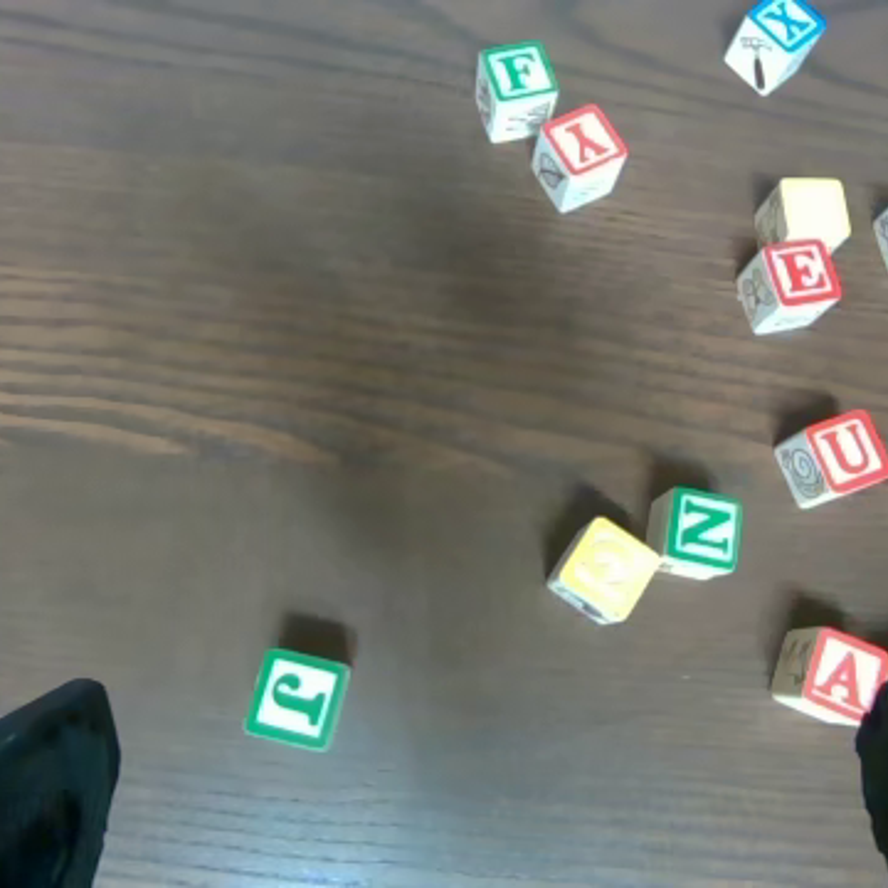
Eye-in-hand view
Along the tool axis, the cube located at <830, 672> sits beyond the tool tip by 16.5 centimetres.
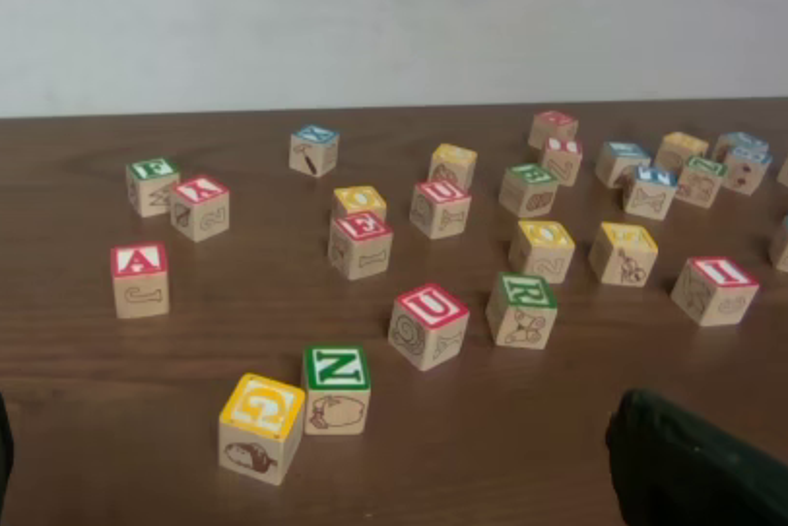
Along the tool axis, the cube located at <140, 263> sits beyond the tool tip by 23.3 centimetres.
